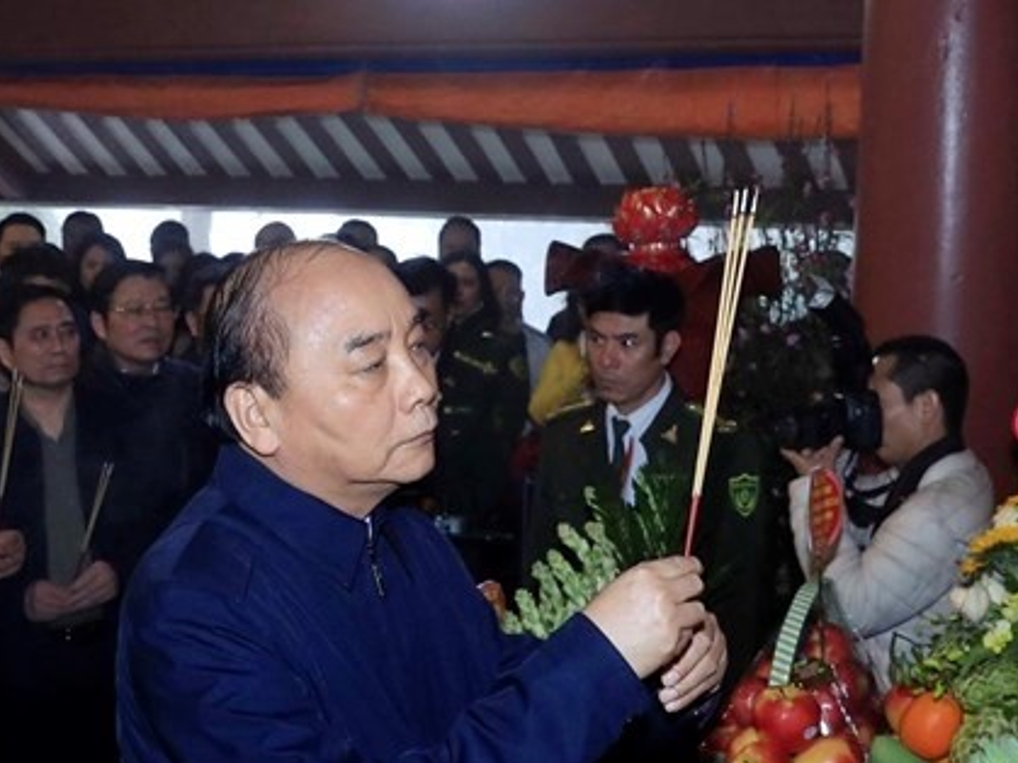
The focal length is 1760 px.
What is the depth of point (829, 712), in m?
1.967
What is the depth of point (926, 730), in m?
1.914
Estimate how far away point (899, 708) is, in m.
1.996
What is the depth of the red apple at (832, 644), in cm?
204.1
